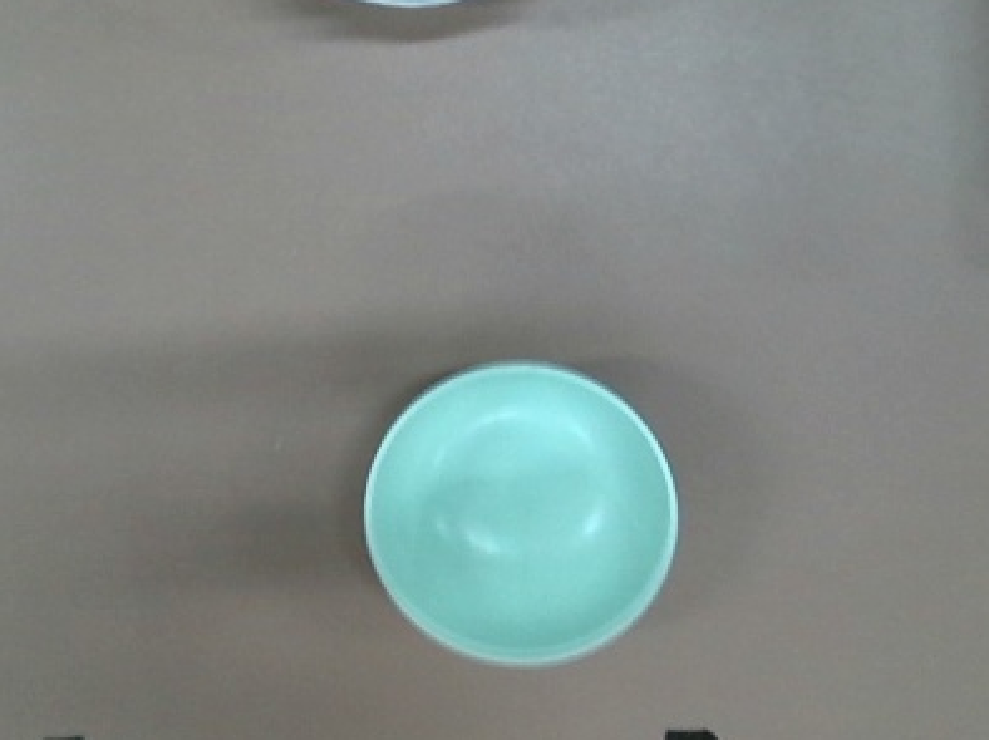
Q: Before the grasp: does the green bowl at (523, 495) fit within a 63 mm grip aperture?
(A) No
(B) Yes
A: A
